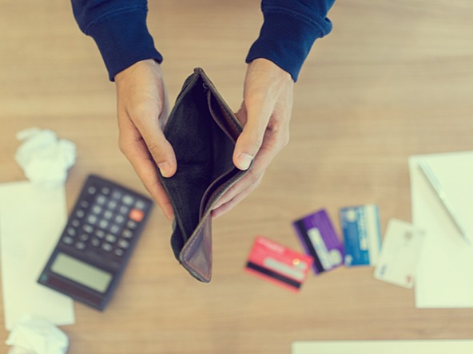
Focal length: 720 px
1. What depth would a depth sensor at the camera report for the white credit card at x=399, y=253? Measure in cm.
97 cm
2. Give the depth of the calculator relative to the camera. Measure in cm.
98 cm
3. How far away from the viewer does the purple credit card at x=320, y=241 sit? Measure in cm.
98 cm
